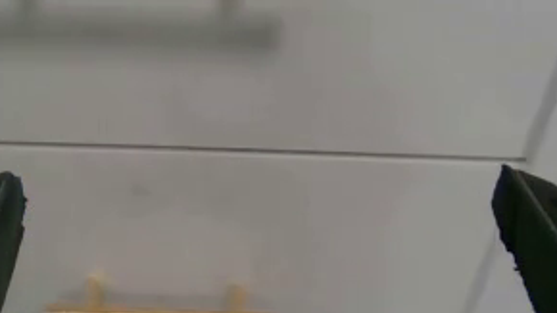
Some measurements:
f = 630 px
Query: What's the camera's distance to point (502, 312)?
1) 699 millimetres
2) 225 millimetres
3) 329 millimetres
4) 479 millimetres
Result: 4
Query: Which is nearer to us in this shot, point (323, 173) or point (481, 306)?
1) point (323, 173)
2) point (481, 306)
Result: 1
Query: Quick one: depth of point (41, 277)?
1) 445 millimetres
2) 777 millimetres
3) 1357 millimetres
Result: 1
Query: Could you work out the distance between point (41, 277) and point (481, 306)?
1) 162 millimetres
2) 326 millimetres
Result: 2
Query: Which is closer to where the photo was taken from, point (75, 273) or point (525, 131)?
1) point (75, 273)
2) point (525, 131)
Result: 2
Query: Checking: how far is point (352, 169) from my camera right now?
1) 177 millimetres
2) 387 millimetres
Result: 2
